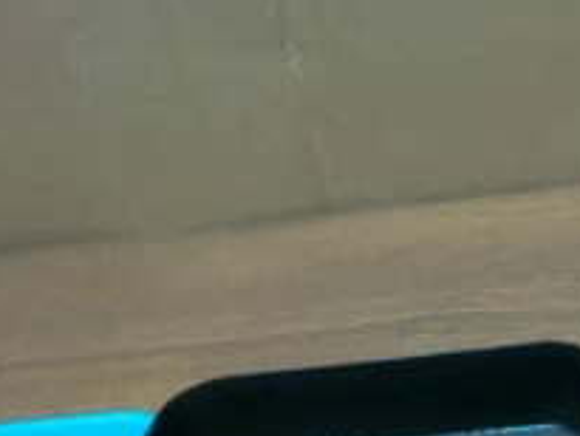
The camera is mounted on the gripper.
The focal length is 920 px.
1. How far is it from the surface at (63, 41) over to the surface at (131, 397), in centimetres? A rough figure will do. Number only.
26
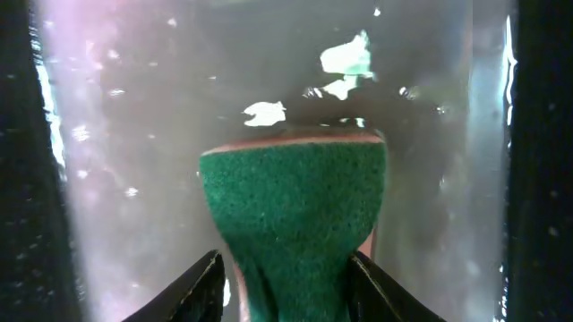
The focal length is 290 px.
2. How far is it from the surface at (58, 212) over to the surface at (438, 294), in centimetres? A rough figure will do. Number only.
16
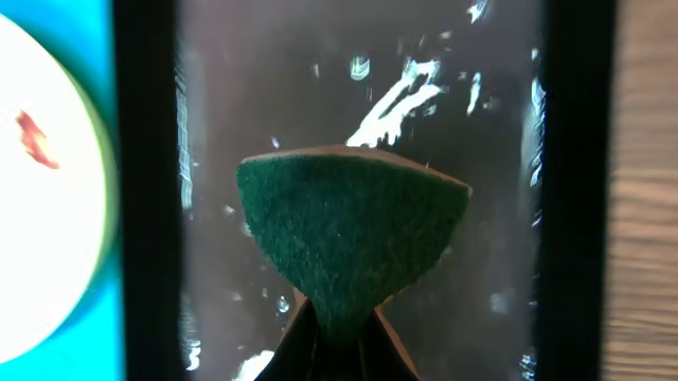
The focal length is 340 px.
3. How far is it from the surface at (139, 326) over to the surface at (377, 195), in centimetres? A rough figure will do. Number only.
16
